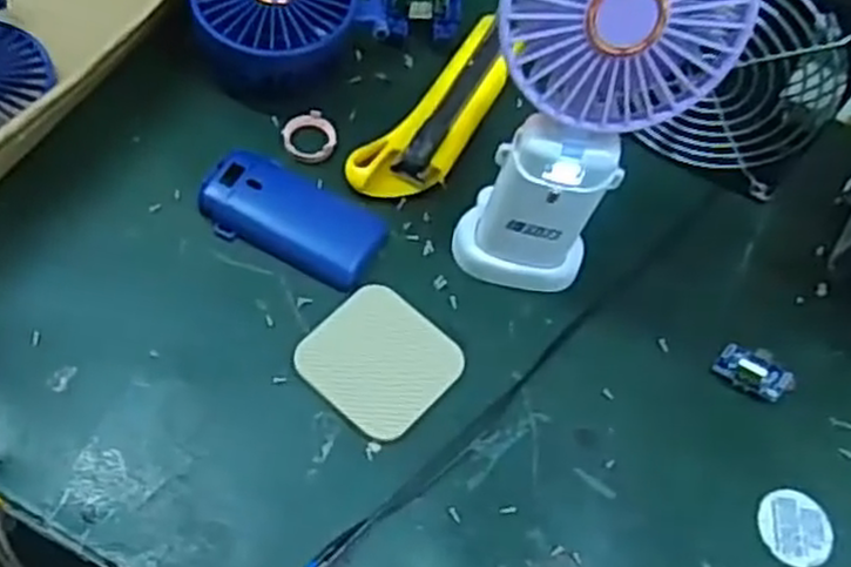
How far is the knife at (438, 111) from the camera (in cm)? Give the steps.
Edges: (497, 26), (347, 182)
Physical span across the line of sight ≈ 11.7 cm
Span in pixels = √((497 - 347)² + (182 - 26)²) = 216 px
Focal length ≈ 840 px
Depth = focal length × physical span / span in pixels = 840 × 11.7 / 216 = 45.5 cm
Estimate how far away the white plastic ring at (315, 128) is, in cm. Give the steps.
Edges: (281, 137), (338, 137)
Physical span across the line of sight ≈ 3.1 cm
Span in pixels = 338 - 281 = 57 px
Depth = focal length × physical span / span in pixels = 840 × 3.1 / 57 = 45.7 cm
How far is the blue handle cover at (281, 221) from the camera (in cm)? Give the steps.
Edges: (206, 175), (373, 261)
Physical span across the line of sight ≈ 9.5 cm
Span in pixels = √((373 - 206)² + (261 - 175)²) = 188 px
Depth = focal length × physical span / span in pixels = 840 × 9.5 / 188 = 42.4 cm
